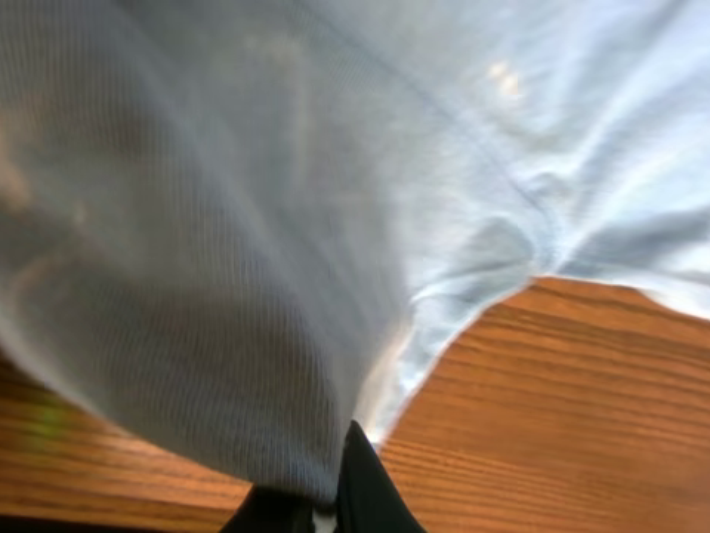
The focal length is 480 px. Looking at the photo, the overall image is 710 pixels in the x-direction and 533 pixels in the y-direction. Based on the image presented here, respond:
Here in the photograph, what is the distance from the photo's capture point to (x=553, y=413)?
0.670 feet

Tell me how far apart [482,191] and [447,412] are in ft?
0.306

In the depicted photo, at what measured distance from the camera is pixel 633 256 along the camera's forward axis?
0.165 metres

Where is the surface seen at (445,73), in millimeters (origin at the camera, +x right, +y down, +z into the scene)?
(22, -47, 117)

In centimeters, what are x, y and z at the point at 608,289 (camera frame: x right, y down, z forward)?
(8.7, 0.8, 16.9)

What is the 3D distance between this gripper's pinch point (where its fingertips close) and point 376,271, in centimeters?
6.0

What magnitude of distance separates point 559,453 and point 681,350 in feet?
0.227

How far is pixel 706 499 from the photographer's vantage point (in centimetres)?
28.4

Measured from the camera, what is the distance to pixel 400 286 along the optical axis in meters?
0.149

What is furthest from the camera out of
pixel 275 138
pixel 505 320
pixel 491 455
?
pixel 491 455

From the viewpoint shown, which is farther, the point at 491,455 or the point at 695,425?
the point at 695,425

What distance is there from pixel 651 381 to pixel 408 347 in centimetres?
11.6

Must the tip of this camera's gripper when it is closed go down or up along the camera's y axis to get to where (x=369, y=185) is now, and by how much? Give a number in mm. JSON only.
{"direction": "up", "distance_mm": 56}

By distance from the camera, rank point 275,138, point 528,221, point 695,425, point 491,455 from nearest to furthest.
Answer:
point 275,138
point 528,221
point 491,455
point 695,425

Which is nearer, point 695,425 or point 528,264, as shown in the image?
point 528,264

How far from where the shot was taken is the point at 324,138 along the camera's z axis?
0.120 meters

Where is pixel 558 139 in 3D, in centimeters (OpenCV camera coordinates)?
(5.6, -3.5, 13.5)

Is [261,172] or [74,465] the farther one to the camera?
[74,465]

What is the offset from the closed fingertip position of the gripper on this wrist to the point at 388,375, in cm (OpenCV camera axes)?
(1.7, 0.4, 7.3)

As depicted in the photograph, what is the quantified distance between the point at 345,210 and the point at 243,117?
0.036m

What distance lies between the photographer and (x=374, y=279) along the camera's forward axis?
0.476ft

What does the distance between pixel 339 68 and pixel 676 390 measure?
202mm

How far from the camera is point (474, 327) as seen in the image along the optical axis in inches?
6.52

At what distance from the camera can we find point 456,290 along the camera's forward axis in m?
0.155

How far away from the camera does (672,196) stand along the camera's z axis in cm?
15.6

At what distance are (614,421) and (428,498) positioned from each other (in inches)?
3.55

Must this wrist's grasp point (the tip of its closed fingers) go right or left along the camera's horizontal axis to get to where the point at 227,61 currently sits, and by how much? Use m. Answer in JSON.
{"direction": "left", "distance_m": 0.022}
